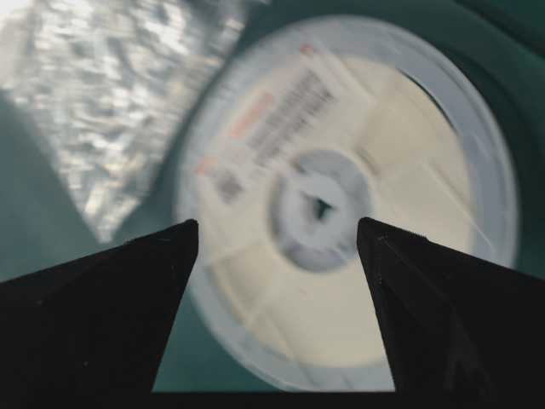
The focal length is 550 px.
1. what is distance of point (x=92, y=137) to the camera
~13.8 inches
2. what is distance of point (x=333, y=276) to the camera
~10.1 inches
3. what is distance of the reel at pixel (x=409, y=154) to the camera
~9.3 inches
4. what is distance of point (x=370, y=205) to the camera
~9.7 inches
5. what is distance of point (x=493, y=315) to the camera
~3.3 inches
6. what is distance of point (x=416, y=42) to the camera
~9.4 inches
